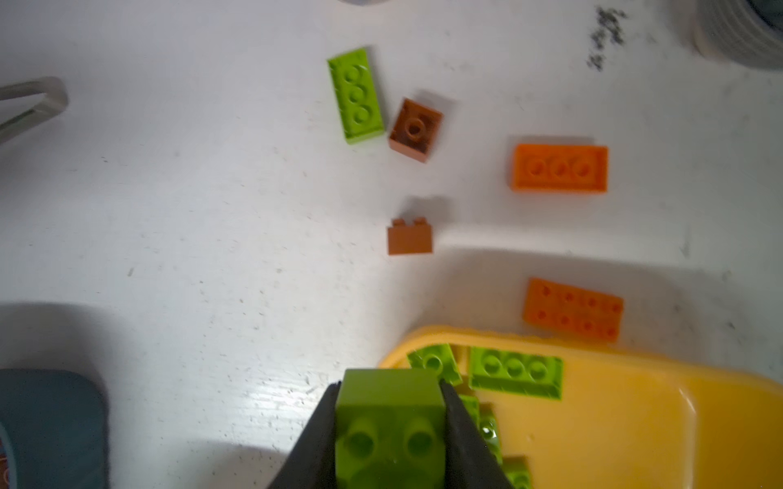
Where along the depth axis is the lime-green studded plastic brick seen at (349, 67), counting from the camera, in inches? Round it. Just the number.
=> 8
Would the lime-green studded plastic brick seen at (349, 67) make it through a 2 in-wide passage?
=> yep
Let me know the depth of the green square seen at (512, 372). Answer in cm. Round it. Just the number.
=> 20
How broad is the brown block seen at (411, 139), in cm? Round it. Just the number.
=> 3
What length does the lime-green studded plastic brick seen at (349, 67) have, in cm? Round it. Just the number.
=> 7
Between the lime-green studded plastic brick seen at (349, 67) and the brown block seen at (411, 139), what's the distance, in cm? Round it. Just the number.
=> 8
